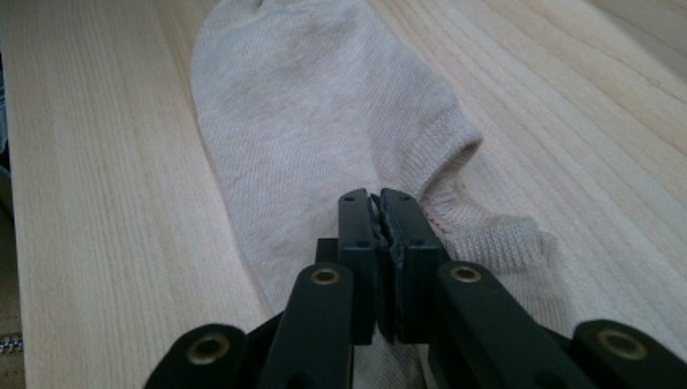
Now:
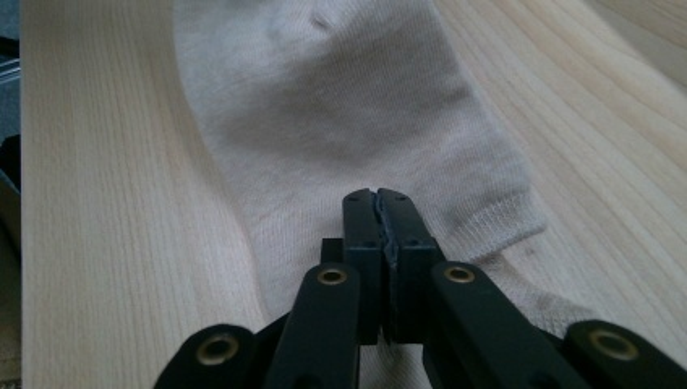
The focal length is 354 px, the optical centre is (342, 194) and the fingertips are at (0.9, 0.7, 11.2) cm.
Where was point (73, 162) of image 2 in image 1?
[54, 148]
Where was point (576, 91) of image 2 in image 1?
[510, 33]
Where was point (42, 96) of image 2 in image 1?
[23, 92]
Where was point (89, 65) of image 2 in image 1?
[63, 60]
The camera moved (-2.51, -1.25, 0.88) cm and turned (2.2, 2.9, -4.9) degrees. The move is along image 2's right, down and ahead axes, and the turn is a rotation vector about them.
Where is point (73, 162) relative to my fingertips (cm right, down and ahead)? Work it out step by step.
Same point in image 1: (54, 148)
Lens distortion: small
With the camera's turn undone = (54, 148) rotated by (-2.2, -2.9, 4.9) degrees = (29, 134)
Disparity in x = 29 - 73 = -44 px
Pixels from centre = 29 - 342 = -313 px
Depth = (focal length * move right - pixels from centre * move ahead) / disparity = (354 * (-2.51) - (-313) * 0.88) / (-44) = (-888.54 - (-275.44)) / (-44) = -613.1 / (-44) = 13.9 cm
Right of the camera ≈ -10.7 cm
Down from the camera ≈ -1.3 cm
From the fingertips = (right, down, depth) - fingertips = (-10.7, -1.3, 13.9) - (0.9, 0.7, 11.2) = (-11.6, -2.0, 2.7) cm
Between the fingers? no
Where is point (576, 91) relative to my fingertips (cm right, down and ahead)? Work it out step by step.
Same point in image 1: (510, 33)
Lens distortion: small
With the camera's turn undone = (510, 33) rotated by (-2.2, -2.9, 4.9) degrees = (498, 66)
Disparity in x = 498 - 576 = -78 px
Pixels from centre = 498 - 342 = 156 px
Depth = (focal length * move right - pixels from centre * move ahead) / disparity = (354 * (-2.51) - 156 * 0.88) / (-78) = (-888.54 - 137.28) / (-78) = -1025.82 / (-78) = 13.2 cm
Right of the camera = (x - centre x) * depth / focal length = (576 - 342) * 13.2 / 354 = 8.7 cm
Down from the camera = (y - centre y) * depth / focal length = (91 - 194) * 13.2 / 354 = -3.8 cm
From the fingertips = (right, down, depth) - fingertips = (8.7, -3.8, 13.2) - (0.9, 0.7, 11.2) = (7.8, -4.5, 2.0) cm
Between the fingers? no
